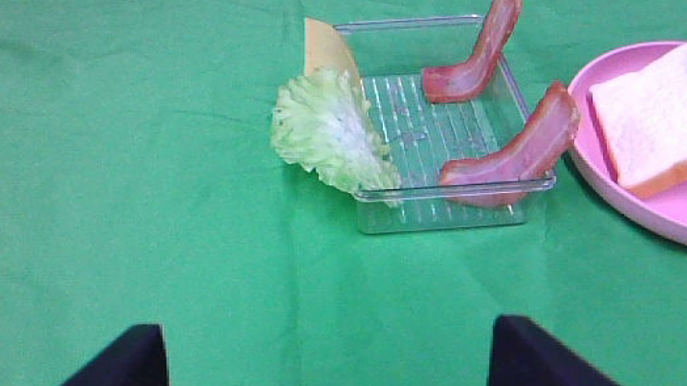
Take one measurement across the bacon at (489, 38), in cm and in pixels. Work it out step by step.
Real size: about 10.2 cm
Edge pixels: (433, 101), (521, 4)
Apparent size = sqrt((521 - 433)^2 + (101 - 4)^2) = 131 px
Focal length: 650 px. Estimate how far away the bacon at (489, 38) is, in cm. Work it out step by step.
Distance = focal length * real size / apparent size = 650 * 10.2 / 131 = 50.6 cm
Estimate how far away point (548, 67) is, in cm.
57.2
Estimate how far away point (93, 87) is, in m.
0.557
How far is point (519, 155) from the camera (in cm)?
44.7
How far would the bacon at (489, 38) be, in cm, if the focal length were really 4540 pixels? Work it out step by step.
Distance = focal length * real size / apparent size = 4540 * 10.2 / 131 = 353.5 cm
